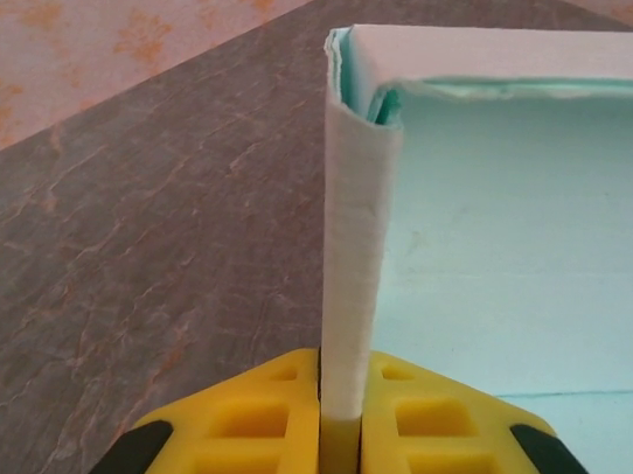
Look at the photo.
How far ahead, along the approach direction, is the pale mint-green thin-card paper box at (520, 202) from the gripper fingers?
About 40 mm

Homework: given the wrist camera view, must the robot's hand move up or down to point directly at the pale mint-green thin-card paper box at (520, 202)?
Up

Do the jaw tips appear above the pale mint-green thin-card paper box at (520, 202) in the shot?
No

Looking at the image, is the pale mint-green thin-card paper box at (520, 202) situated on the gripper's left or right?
Right

